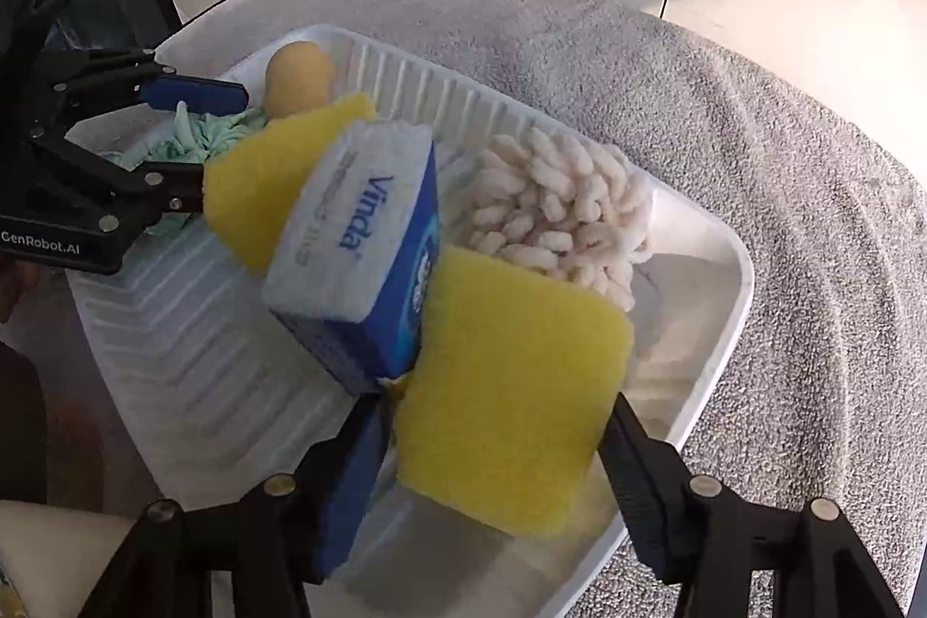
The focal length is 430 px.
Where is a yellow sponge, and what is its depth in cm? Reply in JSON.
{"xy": [502, 415], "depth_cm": 10.2}
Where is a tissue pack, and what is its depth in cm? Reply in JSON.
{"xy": [356, 249], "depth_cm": 8.1}
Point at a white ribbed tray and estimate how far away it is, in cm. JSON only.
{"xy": [435, 607], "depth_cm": 10.8}
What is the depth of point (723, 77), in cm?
24.0
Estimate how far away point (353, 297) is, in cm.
7.6
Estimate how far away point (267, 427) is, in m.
0.135
